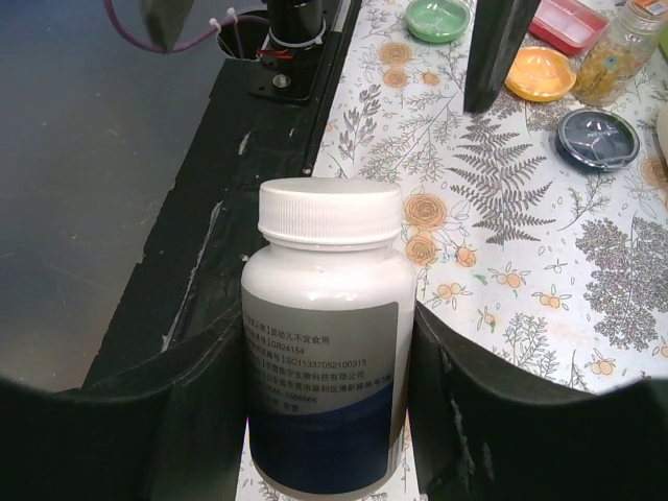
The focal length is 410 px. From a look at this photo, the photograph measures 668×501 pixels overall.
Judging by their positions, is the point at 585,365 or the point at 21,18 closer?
the point at 585,365

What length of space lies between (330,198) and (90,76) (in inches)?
20.18

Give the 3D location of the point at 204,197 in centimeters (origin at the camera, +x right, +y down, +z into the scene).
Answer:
(-12.6, -5.5, 39.5)

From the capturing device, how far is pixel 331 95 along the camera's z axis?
45.0 centimetres

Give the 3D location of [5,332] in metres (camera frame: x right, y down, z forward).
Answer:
(-0.279, 0.066, 0.344)

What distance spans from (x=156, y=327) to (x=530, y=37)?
1.694ft

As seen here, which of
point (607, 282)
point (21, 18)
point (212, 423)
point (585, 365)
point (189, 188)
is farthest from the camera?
point (21, 18)

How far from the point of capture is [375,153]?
413 millimetres

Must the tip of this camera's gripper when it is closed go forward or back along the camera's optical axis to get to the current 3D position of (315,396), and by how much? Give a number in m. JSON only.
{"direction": "back", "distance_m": 0.046}

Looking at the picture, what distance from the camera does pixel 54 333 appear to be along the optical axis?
0.342 meters

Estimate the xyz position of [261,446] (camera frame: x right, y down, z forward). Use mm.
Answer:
(-21, 55, 117)

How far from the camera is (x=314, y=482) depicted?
111 mm

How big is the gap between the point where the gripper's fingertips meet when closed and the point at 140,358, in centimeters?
24.6

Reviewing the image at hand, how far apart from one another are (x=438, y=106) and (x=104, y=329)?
1.275ft

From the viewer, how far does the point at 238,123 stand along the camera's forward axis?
43.5 cm

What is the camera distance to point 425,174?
400 mm

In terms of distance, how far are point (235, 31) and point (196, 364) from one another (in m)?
0.523

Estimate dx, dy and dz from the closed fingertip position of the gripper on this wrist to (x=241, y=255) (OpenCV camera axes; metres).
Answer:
(-0.082, -0.019, 0.220)

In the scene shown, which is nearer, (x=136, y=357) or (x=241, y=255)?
(x=136, y=357)

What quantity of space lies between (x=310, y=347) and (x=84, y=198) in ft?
1.289

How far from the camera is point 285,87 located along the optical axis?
17.70 inches

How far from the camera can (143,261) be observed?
367 millimetres

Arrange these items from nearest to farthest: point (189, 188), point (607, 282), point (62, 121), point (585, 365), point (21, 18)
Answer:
point (585, 365) → point (607, 282) → point (189, 188) → point (62, 121) → point (21, 18)

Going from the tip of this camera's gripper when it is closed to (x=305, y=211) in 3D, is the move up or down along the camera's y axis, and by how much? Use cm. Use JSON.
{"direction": "up", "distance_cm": 3.0}

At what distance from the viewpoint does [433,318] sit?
0.121 metres

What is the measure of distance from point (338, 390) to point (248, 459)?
0.235 m

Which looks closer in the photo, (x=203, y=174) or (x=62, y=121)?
(x=203, y=174)
